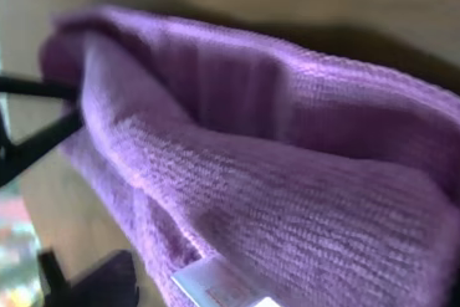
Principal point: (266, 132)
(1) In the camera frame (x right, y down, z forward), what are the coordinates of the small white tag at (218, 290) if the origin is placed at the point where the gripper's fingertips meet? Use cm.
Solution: -1.2, 0.6, 0.8
